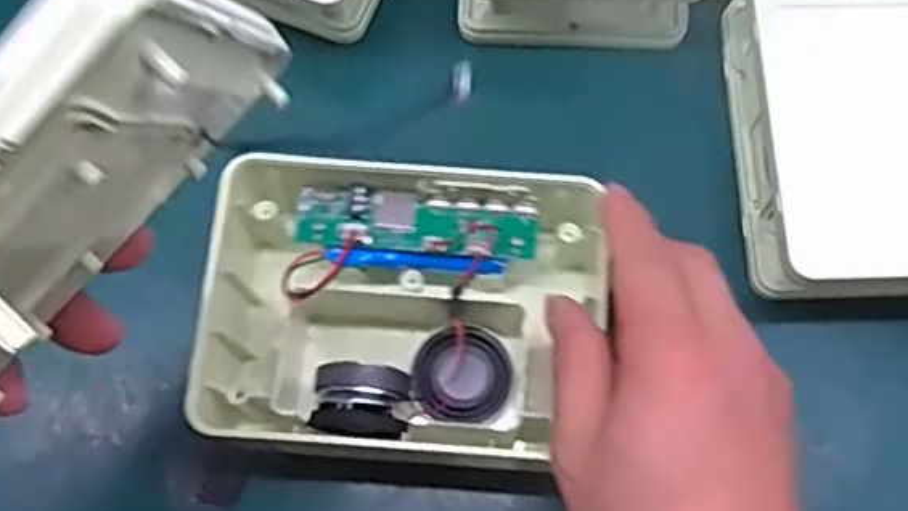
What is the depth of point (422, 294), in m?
0.32
